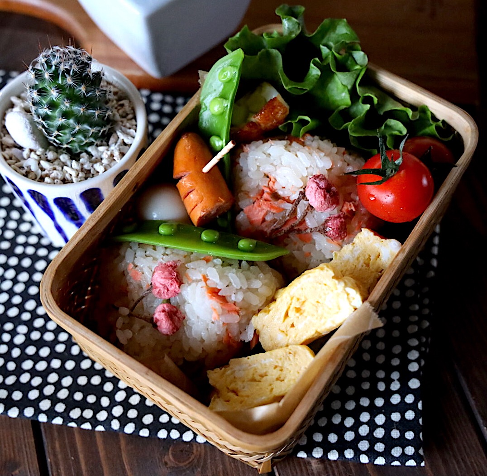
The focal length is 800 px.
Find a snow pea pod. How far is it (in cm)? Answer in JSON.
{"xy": [219, 103], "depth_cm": 32.2}
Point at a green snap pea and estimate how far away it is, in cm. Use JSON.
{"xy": [200, 240], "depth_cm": 31.6}
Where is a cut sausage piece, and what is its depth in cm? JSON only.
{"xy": [198, 181], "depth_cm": 32.2}
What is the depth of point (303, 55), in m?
0.355
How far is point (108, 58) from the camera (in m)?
0.410
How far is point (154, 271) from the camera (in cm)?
31.4
